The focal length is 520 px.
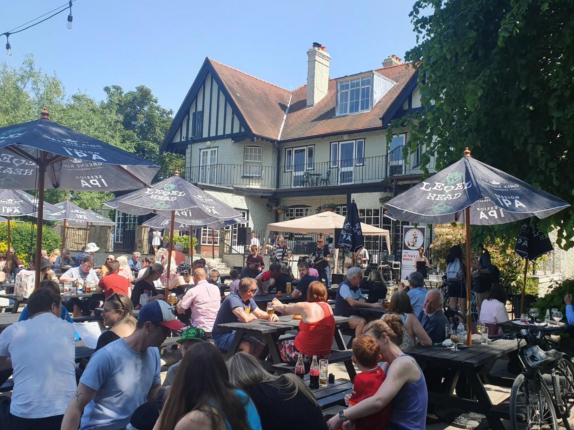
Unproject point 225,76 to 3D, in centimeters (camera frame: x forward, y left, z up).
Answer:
(2844, 341, 764)

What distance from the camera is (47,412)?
3.62 m

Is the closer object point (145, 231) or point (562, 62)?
point (562, 62)

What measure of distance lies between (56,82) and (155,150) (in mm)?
14988

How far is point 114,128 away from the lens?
36.1 metres

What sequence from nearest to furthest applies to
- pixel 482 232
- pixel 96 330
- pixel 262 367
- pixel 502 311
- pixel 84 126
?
1. pixel 262 367
2. pixel 96 330
3. pixel 502 311
4. pixel 482 232
5. pixel 84 126

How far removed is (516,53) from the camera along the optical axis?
8317 millimetres

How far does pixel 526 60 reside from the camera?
26.3ft

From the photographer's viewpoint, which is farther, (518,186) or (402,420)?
(518,186)

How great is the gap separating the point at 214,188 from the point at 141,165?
19817 mm

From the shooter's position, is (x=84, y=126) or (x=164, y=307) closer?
(x=164, y=307)

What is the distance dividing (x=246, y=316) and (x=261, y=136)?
20501 millimetres

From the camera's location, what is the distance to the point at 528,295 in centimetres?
1413

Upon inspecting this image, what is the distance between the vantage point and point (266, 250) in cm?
2178

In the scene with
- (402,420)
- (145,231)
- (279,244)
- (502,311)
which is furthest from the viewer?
(145,231)

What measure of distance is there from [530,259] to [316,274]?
3.95 m

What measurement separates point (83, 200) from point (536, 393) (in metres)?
28.3

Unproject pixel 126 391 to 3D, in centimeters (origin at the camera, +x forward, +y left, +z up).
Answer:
(347, 107, -118)

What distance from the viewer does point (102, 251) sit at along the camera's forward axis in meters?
24.8

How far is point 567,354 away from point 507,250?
27.2 feet

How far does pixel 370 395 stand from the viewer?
11.9 ft

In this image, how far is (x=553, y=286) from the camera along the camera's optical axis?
15.2 metres

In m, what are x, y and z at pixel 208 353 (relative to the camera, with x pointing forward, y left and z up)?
(2.52, 0.38, -0.67)
